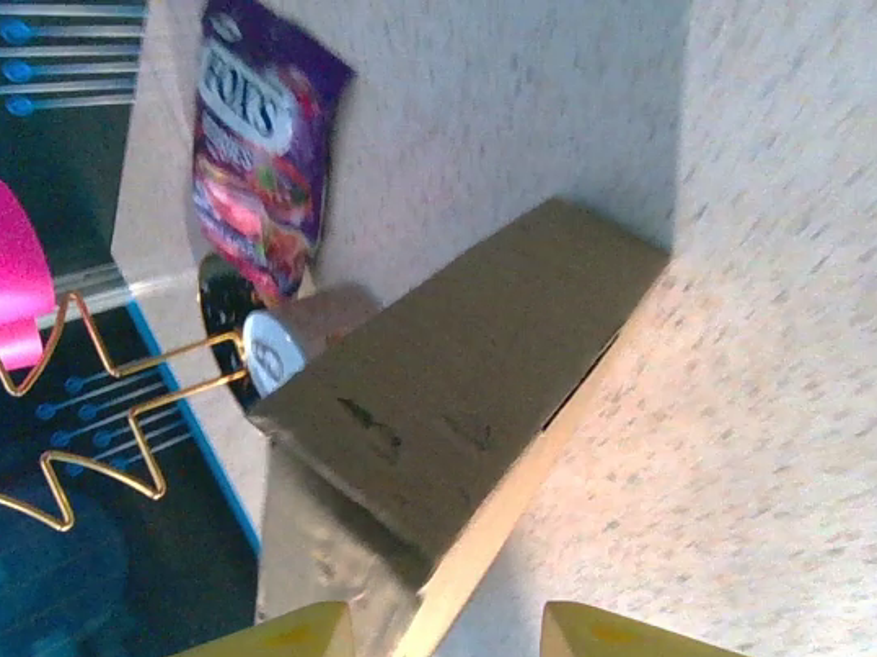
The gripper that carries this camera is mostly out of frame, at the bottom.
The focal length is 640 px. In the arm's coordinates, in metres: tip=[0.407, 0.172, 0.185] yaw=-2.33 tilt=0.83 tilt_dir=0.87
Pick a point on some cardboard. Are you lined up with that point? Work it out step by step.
Cardboard: at (452, 408)
Where the gripper would land, going straight down: (860, 323)
Gap right in the image: about -0.049 m
Gap up in the image: about -0.001 m
Image right, in the arm's axes = (cos(yaw), sin(yaw)) = (cos(-2.33), sin(-2.33)) = (-0.688, -0.725)
Image up, in the arm's axes = (-sin(yaw), cos(yaw)) = (0.725, -0.688)
Move = gap right * image right + gap up * image up = -0.049 * (-0.688, -0.725) + (-0.001) * (0.725, -0.688) = (0.033, 0.036) m
New position = tip + move = (0.407, 0.172) + (0.033, 0.036) = (0.440, 0.208) m
Distance to move = sqrt(0.033^2 + 0.036^2) = 0.049 m
Lined up (within 0.02 m)? 0.049 >= 0.02, so no
